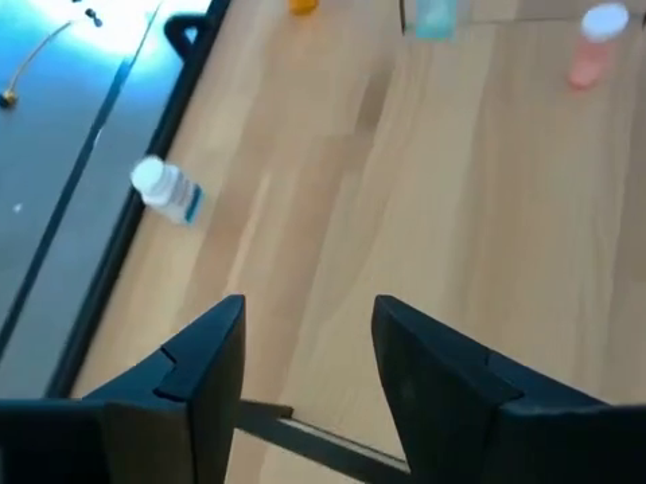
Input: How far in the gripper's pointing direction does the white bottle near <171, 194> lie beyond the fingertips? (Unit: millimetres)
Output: 362 millimetres.
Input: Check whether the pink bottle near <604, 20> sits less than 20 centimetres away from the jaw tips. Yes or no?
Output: No.
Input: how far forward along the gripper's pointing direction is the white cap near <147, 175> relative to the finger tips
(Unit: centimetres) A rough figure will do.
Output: 35 centimetres.
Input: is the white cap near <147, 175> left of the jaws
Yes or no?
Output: Yes.
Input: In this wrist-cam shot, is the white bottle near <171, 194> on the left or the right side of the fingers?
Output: Left.
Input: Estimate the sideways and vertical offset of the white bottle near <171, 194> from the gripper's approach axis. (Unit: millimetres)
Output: Left by 116 millimetres and down by 52 millimetres.
